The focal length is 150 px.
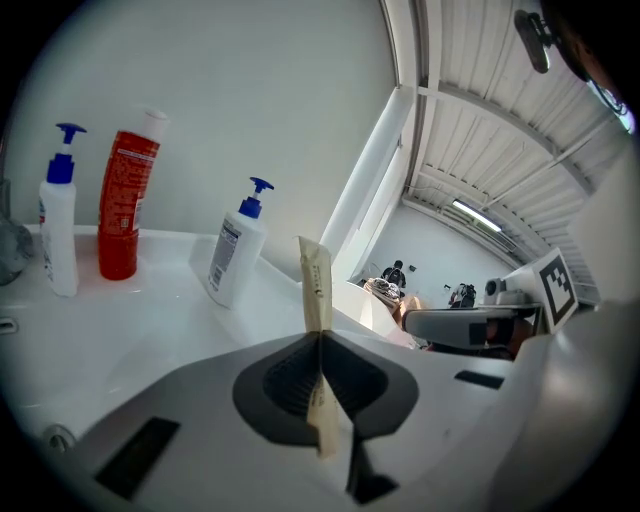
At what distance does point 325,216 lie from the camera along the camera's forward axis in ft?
3.41

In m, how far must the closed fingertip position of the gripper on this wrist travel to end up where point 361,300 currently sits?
1.62

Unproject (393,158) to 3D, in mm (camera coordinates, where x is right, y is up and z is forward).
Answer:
(1077, 1433, 1861)

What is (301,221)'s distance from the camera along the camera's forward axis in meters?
0.83

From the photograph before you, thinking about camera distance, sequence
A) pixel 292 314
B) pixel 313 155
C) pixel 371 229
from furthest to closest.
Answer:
pixel 371 229, pixel 313 155, pixel 292 314

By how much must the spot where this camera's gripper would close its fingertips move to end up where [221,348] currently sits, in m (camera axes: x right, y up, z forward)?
(-0.142, -0.073, 0.056)

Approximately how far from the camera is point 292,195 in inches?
26.01

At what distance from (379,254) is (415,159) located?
2311 millimetres

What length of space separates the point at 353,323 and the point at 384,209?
2.06 meters

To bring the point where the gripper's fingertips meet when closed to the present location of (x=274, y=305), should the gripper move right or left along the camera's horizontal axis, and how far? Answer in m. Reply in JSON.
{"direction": "left", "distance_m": 0.107}

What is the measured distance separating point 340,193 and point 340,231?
0.28 m

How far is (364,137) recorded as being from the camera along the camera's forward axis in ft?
2.95

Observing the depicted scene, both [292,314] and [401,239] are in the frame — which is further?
[401,239]

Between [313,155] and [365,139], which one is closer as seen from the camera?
[313,155]

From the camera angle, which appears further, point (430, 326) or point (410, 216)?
point (410, 216)

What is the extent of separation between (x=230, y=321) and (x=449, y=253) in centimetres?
461.1

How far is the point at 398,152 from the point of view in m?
1.83

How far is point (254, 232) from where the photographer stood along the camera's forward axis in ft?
0.66

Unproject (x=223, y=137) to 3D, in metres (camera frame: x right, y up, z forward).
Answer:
(-0.259, 0.320, 0.303)

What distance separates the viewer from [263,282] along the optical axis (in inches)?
14.66

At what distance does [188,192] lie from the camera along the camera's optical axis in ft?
1.00

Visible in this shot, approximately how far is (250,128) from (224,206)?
0.25 meters

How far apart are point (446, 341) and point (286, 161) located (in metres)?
0.67

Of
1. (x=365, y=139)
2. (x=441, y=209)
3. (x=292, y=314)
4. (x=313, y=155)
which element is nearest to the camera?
(x=292, y=314)

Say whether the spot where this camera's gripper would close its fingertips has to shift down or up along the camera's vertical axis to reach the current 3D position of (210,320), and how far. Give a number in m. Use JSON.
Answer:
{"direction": "down", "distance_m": 0.043}

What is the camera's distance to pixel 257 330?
225 mm

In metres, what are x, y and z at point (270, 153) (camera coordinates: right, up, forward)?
(-0.172, 0.357, 0.452)
